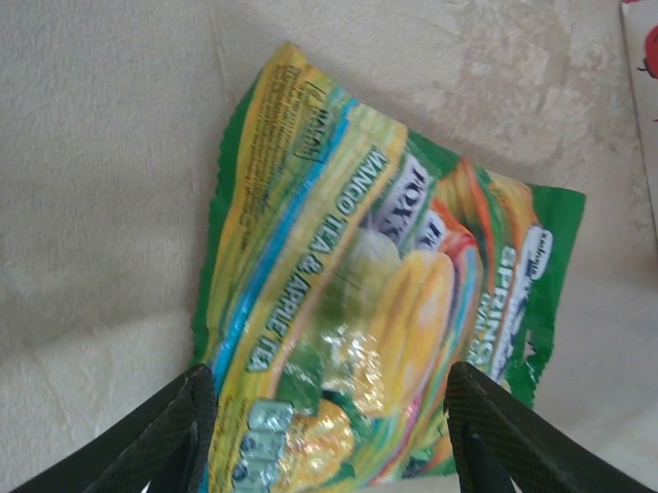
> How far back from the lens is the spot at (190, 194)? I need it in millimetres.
~113 millimetres.
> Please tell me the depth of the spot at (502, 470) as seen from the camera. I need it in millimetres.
~78 millimetres.
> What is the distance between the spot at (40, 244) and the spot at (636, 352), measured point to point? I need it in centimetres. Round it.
~35 centimetres.
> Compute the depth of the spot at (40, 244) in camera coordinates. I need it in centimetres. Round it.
~10 centimetres.
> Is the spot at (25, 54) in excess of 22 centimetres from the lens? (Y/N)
N.
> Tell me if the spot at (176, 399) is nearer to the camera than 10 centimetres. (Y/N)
Y.
